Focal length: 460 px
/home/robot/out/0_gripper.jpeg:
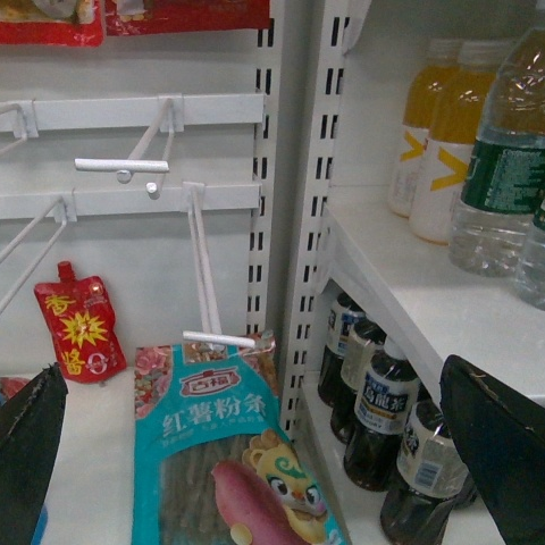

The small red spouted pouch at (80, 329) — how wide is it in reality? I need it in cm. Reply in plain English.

My estimate is 9.0 centimetres.

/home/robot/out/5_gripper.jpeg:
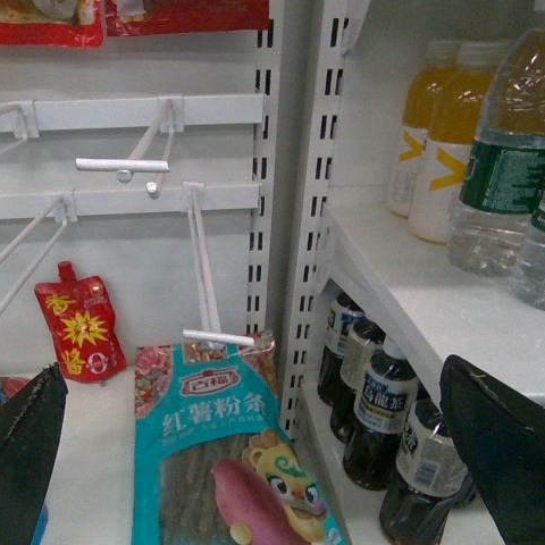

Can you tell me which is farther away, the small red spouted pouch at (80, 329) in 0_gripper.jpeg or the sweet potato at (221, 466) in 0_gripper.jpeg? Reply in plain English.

The small red spouted pouch is further.

